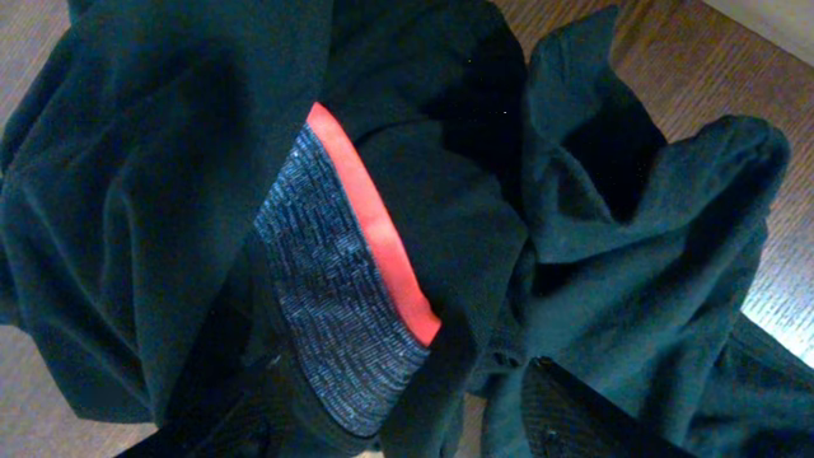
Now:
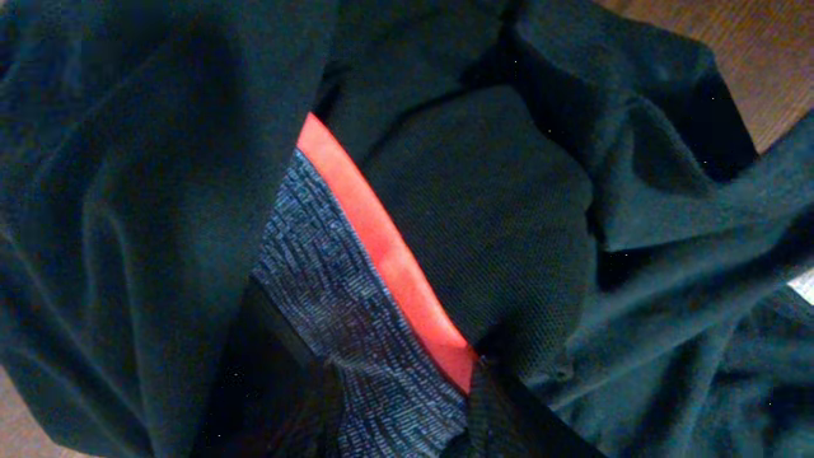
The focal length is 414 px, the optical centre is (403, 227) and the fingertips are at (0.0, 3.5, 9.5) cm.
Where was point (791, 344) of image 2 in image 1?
[768, 391]
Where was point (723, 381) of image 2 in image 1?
[703, 422]
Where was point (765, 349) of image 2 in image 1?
[743, 394]
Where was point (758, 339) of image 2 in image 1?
[737, 384]
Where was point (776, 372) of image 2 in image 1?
[755, 417]
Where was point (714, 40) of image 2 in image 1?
[692, 103]
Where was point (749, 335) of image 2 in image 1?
[728, 379]
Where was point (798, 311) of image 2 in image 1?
[776, 358]
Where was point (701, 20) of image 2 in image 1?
[680, 86]
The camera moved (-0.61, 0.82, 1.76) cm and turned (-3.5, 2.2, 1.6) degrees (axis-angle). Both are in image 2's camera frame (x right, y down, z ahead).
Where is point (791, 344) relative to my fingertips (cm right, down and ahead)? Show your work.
Match in image 1: (768, 391)
Lens distortion: small
Corrected for the turn = (768, 391) rotated by (3.5, -2.2, -1.6) degrees = (737, 348)
Disparity in x = 737 - 791 = -54 px
Pixels from centre = 737 - 403 = 334 px
Depth = (focal length · move right - pixels from centre · move ahead) / disparity = (414 · (-0.61) - 334 · 1.76) / (-54) = (-252.54 - 587.84) / (-54) = -840.38 / (-54) = 15.6 cm
Right of the camera ≈ 14.8 cm
Down from the camera ≈ 4.4 cm
From the fingertips = (right, down, depth) - fingertips = (14.8, 4.4, 15.6) - (0.0, 3.5, 9.5) = (14.8, 0.9, 6.1) cm
Would the fingertips close on that exact spot? no
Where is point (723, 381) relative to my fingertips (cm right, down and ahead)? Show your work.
Match in image 1: (703, 422)
Lens distortion: small
Corrected for the turn = (703, 422) rotated by (3.5, -2.2, -1.6) degrees = (677, 380)
Disparity in x = 677 - 723 = -46 px
Pixels from centre = 677 - 403 = 274 px
Depth = (focal length · move right - pixels from centre · move ahead) / disparity = (414 · (-0.61) - 274 · 1.76) / (-46) = (-252.54 - 482.24) / (-46) = -734.78 / (-46) = 16.0 cm
Right of the camera = (x - centre x) · depth / focal length = (723 - 403) · 16.0 / 414 = 12.4 cm
Down from the camera = (y - centre y) · depth / focal length = (381 - 227) · 16.0 / 414 = 6.0 cm
From the fingertips = (right, down, depth) - fingertips = (12.4, 6.0, 16.0) - (0.0, 3.5, 9.5) = (12.4, 2.5, 6.5) cm
Would the fingertips close on that exact spot? no
